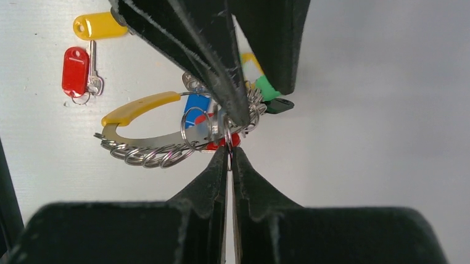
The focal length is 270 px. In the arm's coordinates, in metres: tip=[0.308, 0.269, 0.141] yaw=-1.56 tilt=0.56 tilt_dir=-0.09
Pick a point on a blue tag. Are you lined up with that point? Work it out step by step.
Blue tag: at (197, 100)
Spot straight below the gripper: (222, 95)
Offset right in the picture ≈ -0.025 m
Offset up in the picture ≈ -0.004 m
Picture right, in the arm's axes = (cos(yaw), sin(yaw)) = (cos(-1.56), sin(-1.56)) = (0.011, -1.000)
Picture up, in the arm's axes = (-sin(yaw), cos(yaw)) = (1.000, 0.011)
Move = offset right · picture right + offset up · picture up = -0.025 · (0.011, -1.000) + (-0.004) · (1.000, 0.011) = (-0.004, 0.025) m
Goal = tip + move = (0.308, 0.269) + (-0.004, 0.025) = (0.304, 0.294) m
Distance to move = √((-0.004)² + 0.025²) = 0.025 m
Lined up (within 0.02 m)? 0.025 ≥ 0.02, so no
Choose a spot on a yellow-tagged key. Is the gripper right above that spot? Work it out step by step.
Yellow-tagged key: at (95, 26)
Spot straight below the gripper: (222, 95)
Offset right in the picture ≈ -0.114 m
Offset up in the picture ≈ 0.066 m
Picture right, in the arm's axes = (cos(yaw), sin(yaw)) = (cos(-1.56), sin(-1.56)) = (0.011, -1.000)
Picture up, in the arm's axes = (-sin(yaw), cos(yaw)) = (1.000, 0.011)
Move = offset right · picture right + offset up · picture up = -0.114 · (0.011, -1.000) + 0.066 · (1.000, 0.011) = (0.065, 0.115) m
Goal = tip + move = (0.308, 0.269) + (0.065, 0.115) = (0.373, 0.384) m
Distance to move = √(0.065² + 0.115²) = 0.132 m
Lined up (within 0.02 m)? 0.132 ≥ 0.02, so no
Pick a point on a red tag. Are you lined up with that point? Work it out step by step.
Red tag: at (75, 74)
Spot straight below the gripper: (222, 95)
Offset right in the picture ≈ -0.140 m
Offset up in the picture ≈ 0.024 m
Picture right, in the arm's axes = (cos(yaw), sin(yaw)) = (cos(-1.56), sin(-1.56)) = (0.011, -1.000)
Picture up, in the arm's axes = (-sin(yaw), cos(yaw)) = (1.000, 0.011)
Move = offset right · picture right + offset up · picture up = -0.140 · (0.011, -1.000) + 0.024 · (1.000, 0.011) = (0.022, 0.140) m
Goal = tip + move = (0.308, 0.269) + (0.022, 0.140) = (0.330, 0.409) m
Distance to move = √(0.022² + 0.140²) = 0.142 m
Lined up (within 0.02 m)? 0.142 ≥ 0.02, so no
